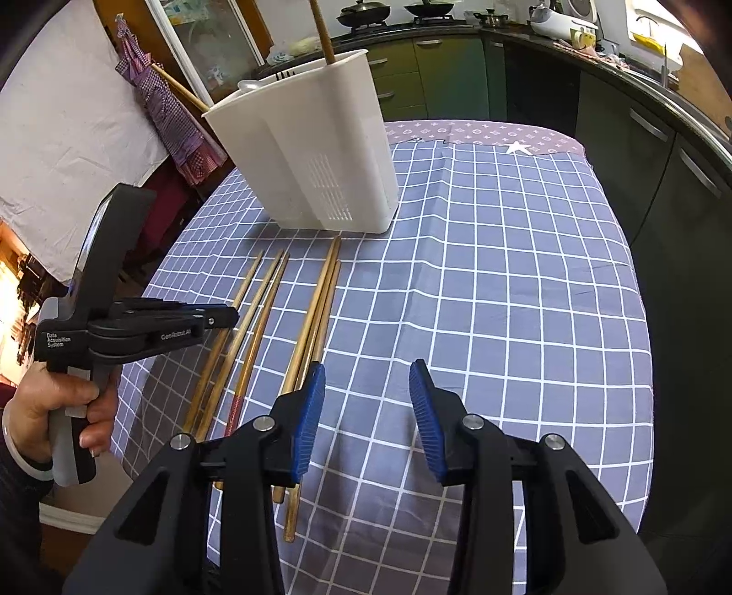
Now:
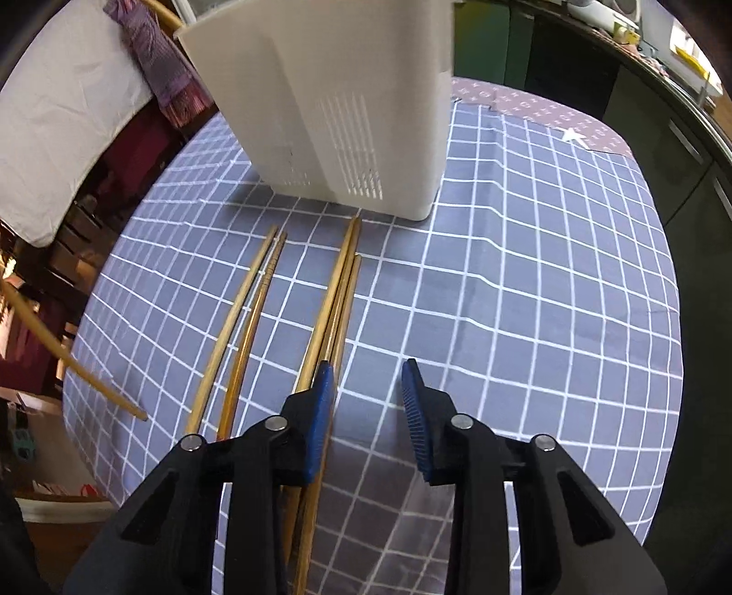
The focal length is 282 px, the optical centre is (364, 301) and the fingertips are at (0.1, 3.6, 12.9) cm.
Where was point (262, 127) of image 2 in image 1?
[268, 179]
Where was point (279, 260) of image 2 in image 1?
[284, 271]
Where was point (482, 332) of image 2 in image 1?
[428, 298]
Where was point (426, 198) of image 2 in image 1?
[379, 214]
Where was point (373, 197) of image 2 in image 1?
[346, 219]
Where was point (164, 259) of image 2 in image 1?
[197, 282]
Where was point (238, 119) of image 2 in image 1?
[250, 177]
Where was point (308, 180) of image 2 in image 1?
[302, 215]
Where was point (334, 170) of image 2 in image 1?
[317, 204]
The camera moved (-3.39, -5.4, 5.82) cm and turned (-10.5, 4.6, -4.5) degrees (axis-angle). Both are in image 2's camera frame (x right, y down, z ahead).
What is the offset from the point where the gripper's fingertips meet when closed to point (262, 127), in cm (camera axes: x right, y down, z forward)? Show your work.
Same point in image 1: (268, 179)
Lens distortion: too large to triangulate
Depth ≈ 14.1 cm
Right of the camera ≈ -6.2 cm
Down from the camera ≈ -10.8 cm
Offset = (right, down, depth) − fingertips = (-6.2, -10.8, 14.1) − (0.1, 3.6, 12.9) = (-6.3, -14.4, 1.2) cm
Between the fingers? no
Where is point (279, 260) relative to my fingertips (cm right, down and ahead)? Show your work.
Same point in image 1: (284, 271)
Lens distortion: small
Without the rotation = (284, 271) rotated by (10.5, -4.6, 4.5) degrees = (260, 208)
Disparity in y = 208 − 260 = -52 px
Pixels from centre = 208 − 301 = -93 px
Depth = (focal length × move down − pixels from centre × move ahead) ÷ disparity = (282 × (-5.4) − (-93) × 5.82) ÷ (-52) = (-1522.8 − (-541.26)) ÷ (-52) = -981.54 ÷ (-52) = 18.9 cm
Right of the camera ≈ -5.9 cm
Down from the camera ≈ -2.9 cm
Offset = (right, down, depth) − fingertips = (-5.9, -2.9, 18.9) − (0.1, 3.6, 12.9) = (-6.0, -6.5, 6.0) cm
Between the fingers? no
